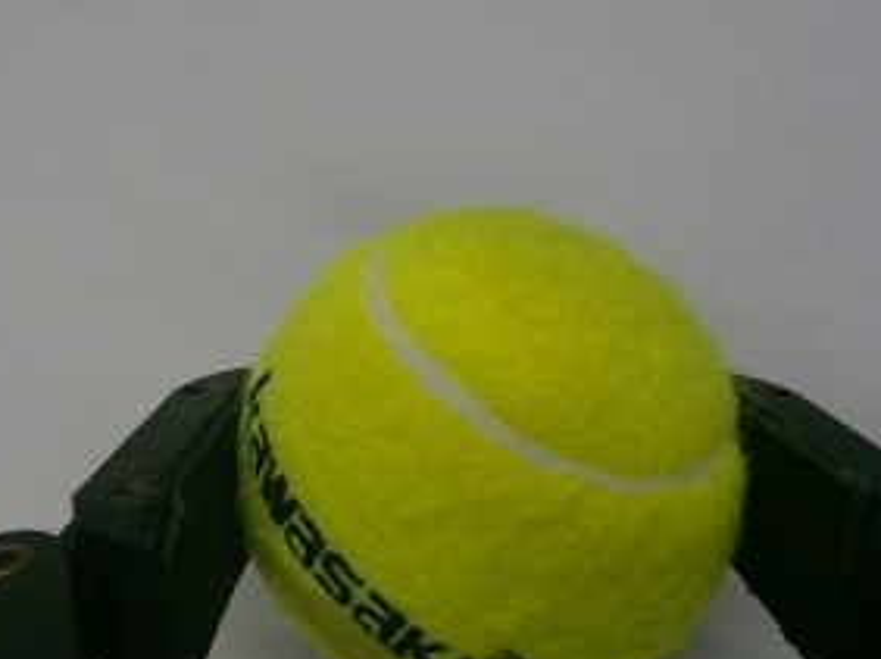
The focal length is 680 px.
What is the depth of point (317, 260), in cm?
15.0
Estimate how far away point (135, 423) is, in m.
0.136
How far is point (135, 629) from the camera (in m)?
0.067
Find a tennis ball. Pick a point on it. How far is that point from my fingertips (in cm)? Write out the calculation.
Where the fingertips would meet: pixel (474, 413), depth ≈ 11.2 cm
Tennis ball: pixel (492, 460), depth ≈ 6.6 cm
Ahead = object depth − fingertip depth = 6.6 − 11.2 = -4.6 cm
Right of the fingertips ≈ -0.2 cm
Down from the fingertips ≈ 0.2 cm
Total distance = √(ahead² + right² + down²) = √((-4.6)² + (-0.2)² + 0.2²) = 4.6 cm
